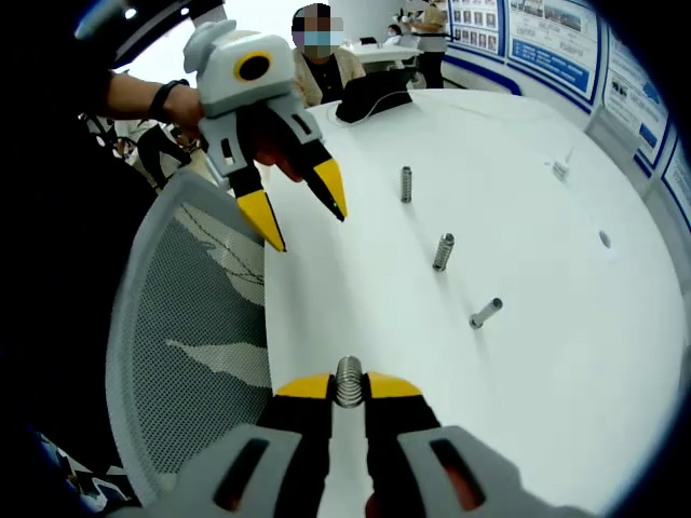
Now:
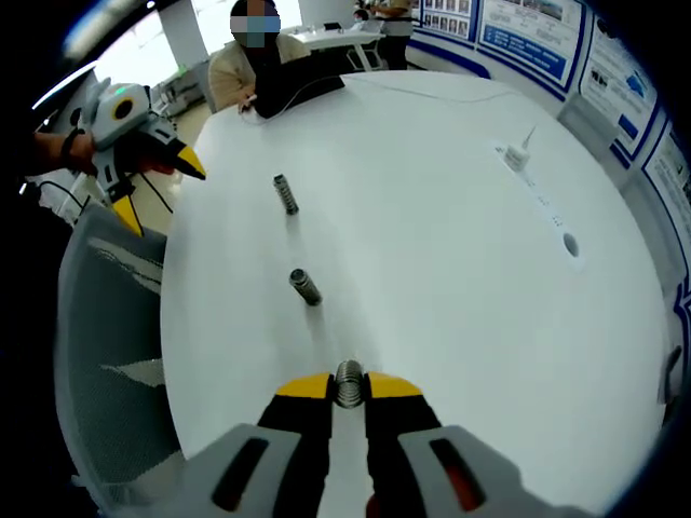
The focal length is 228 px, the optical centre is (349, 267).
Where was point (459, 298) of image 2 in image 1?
[537, 271]
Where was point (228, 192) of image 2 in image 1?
hidden
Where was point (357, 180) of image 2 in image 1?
[452, 181]
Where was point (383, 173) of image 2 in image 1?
[470, 177]
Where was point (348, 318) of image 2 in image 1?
[467, 283]
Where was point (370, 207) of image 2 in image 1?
[467, 202]
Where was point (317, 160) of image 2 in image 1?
[414, 162]
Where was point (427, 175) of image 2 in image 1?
[501, 181]
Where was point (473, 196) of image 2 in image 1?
[535, 200]
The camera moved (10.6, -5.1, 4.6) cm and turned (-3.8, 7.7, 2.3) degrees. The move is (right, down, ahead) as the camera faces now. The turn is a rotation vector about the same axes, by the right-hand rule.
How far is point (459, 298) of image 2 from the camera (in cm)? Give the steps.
Match in image 1: (537, 271)
Lens distortion: too large to triangulate
Depth ~ 21.1 cm
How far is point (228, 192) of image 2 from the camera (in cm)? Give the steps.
Match in image 1: hidden, so can't triangulate
Depth ~ 30.1 cm
